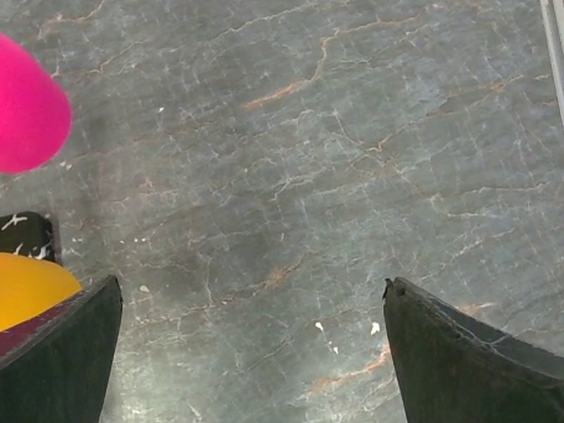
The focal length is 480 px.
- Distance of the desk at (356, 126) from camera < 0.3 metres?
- No.
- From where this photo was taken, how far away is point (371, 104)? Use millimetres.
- Approx. 465 millimetres.
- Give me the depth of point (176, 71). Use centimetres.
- Approx. 48.5 centimetres.
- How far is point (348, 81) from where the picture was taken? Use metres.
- Approx. 0.472 metres.
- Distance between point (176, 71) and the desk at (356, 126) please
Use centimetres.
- Approx. 18.7 centimetres.
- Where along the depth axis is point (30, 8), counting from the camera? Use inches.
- Approx. 20.2 inches.
